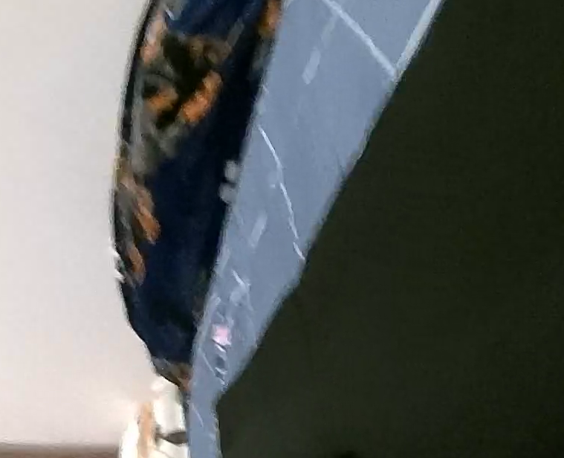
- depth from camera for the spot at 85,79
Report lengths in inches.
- It's 24 in away.
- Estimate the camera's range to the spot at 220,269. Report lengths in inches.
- Roughly 22 in from the viewpoint.
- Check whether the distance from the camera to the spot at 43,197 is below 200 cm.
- yes
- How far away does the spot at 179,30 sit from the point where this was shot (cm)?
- That's 45 cm.
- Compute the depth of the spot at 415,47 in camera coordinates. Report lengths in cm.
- Close to 17 cm.
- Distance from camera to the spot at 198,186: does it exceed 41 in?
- no
